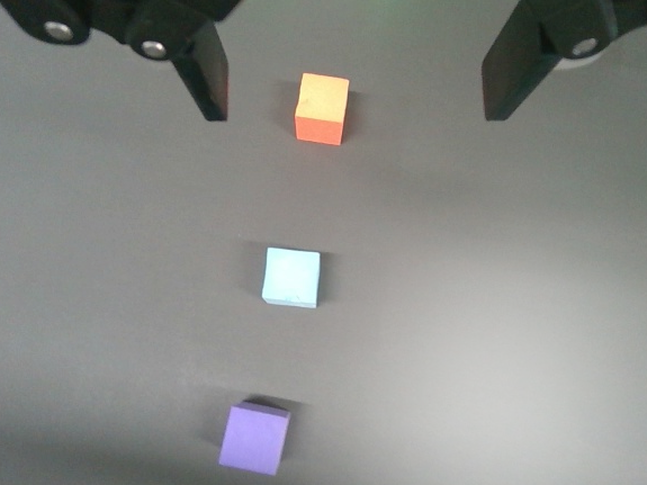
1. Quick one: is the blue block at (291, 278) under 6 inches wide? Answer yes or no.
Yes
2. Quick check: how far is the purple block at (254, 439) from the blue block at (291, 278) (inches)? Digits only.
7.1
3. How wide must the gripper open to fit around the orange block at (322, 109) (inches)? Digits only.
2.5
